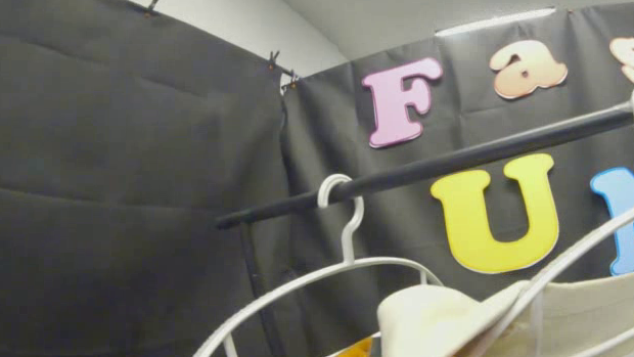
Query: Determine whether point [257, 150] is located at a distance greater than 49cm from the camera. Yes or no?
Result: yes
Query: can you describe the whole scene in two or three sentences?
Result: a dark rail runs across the view with a white hanger hooked on it, and some cream fabric hangs on another white hanger at the lower right. behind it, black sheeting covers the walls, decorated with big colorful letters including a pink f, a brownish a and a yellow u. above the sheeting you can see a bit of pale wall and ceiling.
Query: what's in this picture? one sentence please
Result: white hangers, one with a cream-colored garment, by a black clothes rail, with colorful cutout letters on a black backdrop behind.
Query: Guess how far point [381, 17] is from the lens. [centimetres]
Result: 241.2cm.
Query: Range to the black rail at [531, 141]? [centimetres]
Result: It's about 20.9cm away.
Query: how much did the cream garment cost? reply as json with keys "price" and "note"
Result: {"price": null, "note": "can't tell the price from the photo"}
